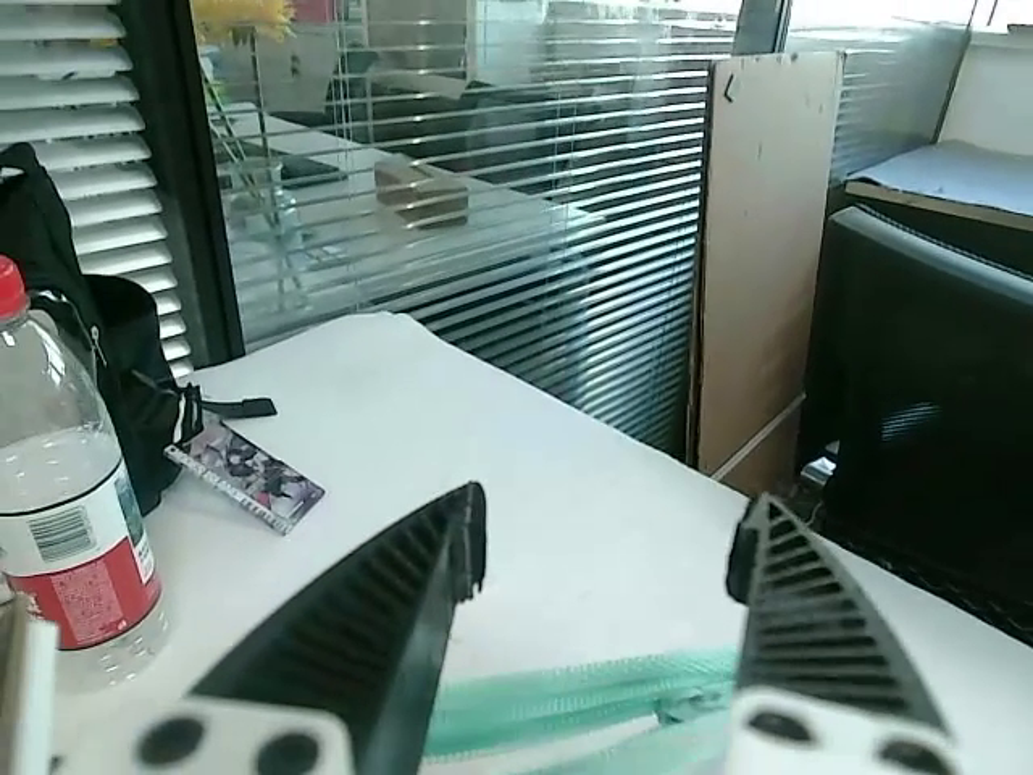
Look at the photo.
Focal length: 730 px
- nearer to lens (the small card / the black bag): The black bag.
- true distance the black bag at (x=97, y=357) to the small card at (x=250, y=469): 5 inches.
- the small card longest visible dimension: 4 inches.
